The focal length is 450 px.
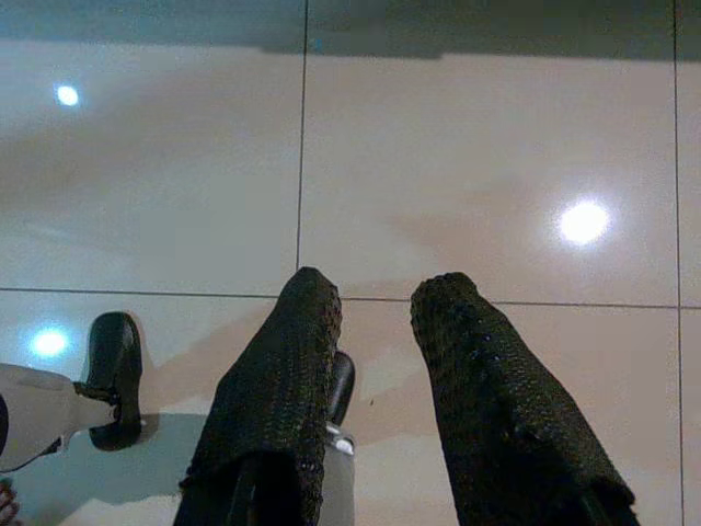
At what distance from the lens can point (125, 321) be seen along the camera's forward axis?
64.2 centimetres

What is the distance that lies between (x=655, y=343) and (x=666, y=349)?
1.8 cm

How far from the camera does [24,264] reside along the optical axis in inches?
26.09

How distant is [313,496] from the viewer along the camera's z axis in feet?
0.208

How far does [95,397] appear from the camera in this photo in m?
0.572

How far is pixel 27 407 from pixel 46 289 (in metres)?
0.323

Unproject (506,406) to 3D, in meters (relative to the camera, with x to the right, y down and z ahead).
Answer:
(0.022, 0.021, 0.062)

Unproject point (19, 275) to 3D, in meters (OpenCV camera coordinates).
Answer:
(-0.493, 0.025, 0.662)

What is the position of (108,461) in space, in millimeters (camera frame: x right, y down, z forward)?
(-348, 295, 642)

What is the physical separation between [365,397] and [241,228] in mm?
311

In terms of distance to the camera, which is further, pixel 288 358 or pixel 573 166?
pixel 573 166

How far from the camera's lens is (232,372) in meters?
0.068

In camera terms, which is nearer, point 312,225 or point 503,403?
point 503,403

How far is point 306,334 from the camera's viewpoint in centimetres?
7.4

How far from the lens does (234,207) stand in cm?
67.1

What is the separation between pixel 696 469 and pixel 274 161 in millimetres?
773

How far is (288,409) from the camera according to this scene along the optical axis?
0.061 meters

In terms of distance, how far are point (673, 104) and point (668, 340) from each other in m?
0.364

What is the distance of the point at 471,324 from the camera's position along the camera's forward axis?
7.6cm

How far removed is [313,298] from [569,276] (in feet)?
2.203

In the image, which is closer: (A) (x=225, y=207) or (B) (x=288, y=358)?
(B) (x=288, y=358)
